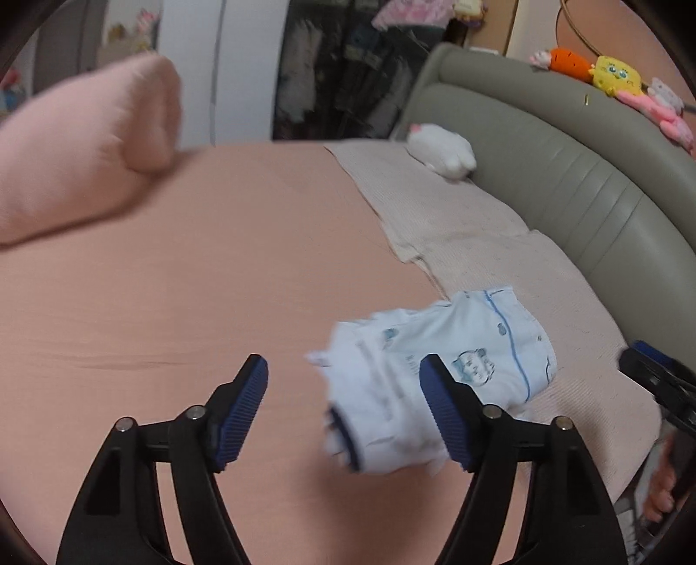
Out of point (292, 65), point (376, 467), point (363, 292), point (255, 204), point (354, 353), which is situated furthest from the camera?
point (292, 65)

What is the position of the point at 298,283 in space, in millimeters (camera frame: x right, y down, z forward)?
(-71, -8, 445)

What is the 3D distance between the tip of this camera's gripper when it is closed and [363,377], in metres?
0.157

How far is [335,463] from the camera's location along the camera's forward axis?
0.259m

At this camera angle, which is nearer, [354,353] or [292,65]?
[354,353]

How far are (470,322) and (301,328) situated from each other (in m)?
0.235

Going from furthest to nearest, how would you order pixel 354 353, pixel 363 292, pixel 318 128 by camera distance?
1. pixel 318 128
2. pixel 363 292
3. pixel 354 353

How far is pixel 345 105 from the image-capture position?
1550 millimetres

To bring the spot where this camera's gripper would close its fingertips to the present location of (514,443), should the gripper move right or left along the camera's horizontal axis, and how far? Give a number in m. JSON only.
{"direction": "right", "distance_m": 0.051}

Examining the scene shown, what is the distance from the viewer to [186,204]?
1.853ft

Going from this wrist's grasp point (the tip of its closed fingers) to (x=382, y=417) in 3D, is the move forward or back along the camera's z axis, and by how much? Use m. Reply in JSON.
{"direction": "forward", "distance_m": 0.112}

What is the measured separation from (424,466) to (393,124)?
214.2 centimetres

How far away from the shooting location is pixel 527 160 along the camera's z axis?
572 mm

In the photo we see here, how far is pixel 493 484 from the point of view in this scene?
0.146 ft

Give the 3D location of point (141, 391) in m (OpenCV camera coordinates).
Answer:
(-0.265, 0.137, 0.262)

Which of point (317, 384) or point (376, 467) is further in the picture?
point (317, 384)

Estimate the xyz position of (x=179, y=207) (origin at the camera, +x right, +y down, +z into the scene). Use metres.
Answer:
(-0.399, -0.200, 0.553)

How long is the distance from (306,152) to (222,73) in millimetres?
977

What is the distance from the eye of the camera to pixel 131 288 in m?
0.368

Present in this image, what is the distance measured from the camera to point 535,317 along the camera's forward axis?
0.399 meters

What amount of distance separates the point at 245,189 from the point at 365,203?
0.319 m

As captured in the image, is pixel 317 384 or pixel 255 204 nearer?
pixel 317 384

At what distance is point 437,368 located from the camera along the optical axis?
10.0 cm

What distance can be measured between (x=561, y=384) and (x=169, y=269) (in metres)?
0.704

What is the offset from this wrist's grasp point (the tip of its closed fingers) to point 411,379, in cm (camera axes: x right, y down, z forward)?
(6.5, 4.9, 10.2)

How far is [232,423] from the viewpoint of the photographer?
0.248ft

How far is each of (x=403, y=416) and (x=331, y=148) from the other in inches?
38.02
